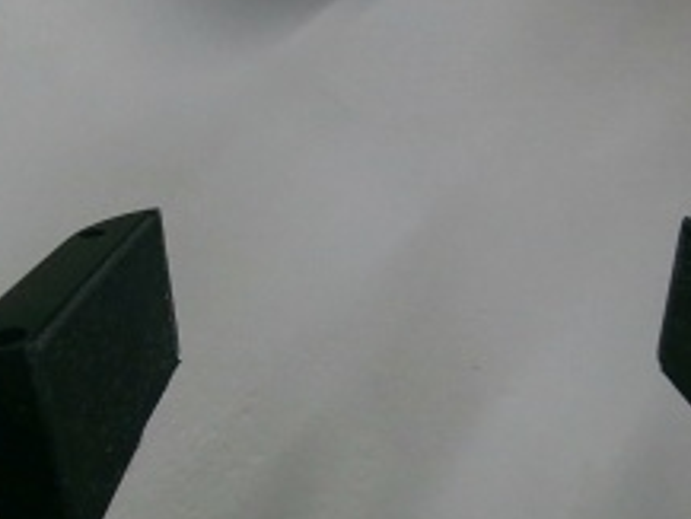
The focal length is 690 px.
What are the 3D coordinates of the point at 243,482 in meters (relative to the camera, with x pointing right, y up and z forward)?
(-0.023, -0.050, 0.153)

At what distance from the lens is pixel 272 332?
0.556 ft

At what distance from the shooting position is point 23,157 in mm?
192

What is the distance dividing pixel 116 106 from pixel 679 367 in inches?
6.44

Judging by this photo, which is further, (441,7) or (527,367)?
(441,7)

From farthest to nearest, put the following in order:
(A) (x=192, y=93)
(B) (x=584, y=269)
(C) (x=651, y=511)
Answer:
(A) (x=192, y=93) → (B) (x=584, y=269) → (C) (x=651, y=511)

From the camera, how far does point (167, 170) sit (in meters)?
0.191

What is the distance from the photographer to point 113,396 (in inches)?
3.41

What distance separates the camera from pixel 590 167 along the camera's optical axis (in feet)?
0.627

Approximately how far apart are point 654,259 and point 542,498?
7.0 centimetres

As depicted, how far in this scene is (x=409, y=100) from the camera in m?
0.201

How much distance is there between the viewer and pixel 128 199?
0.186 meters

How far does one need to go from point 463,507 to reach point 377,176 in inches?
3.49

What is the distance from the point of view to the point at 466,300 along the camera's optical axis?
0.173 m

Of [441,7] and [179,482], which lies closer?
[179,482]

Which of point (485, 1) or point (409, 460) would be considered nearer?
point (409, 460)

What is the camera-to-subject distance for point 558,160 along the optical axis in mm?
192

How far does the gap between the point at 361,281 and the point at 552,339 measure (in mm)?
50

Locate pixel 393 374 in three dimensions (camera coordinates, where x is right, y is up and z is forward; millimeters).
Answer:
(12, -28, 165)

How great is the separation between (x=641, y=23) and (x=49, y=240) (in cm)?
18.6

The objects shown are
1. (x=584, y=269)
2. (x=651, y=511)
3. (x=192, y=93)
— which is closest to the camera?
(x=651, y=511)

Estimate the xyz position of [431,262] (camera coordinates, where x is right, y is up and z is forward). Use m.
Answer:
(0.022, -0.001, 0.178)

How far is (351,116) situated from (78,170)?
7.7 centimetres
